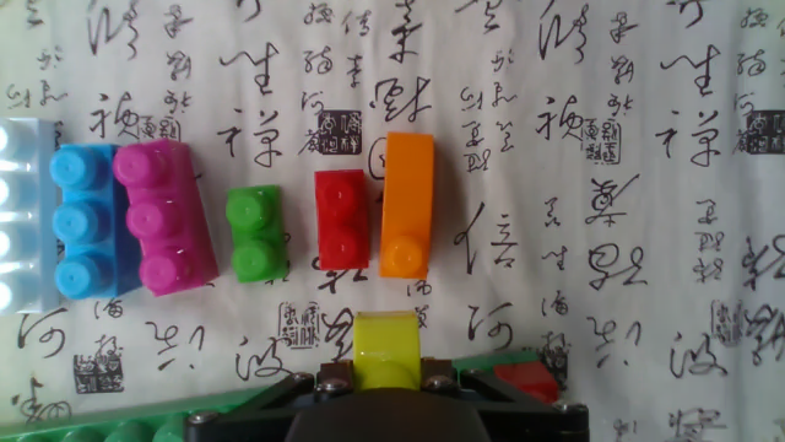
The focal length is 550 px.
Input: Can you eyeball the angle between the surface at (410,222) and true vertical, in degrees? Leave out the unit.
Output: 77
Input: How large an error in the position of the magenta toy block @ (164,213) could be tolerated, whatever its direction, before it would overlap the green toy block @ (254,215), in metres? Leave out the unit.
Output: 0.017
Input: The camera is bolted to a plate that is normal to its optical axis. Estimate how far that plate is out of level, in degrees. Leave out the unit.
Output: 3
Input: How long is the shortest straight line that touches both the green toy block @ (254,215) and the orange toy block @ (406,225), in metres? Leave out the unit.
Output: 0.065
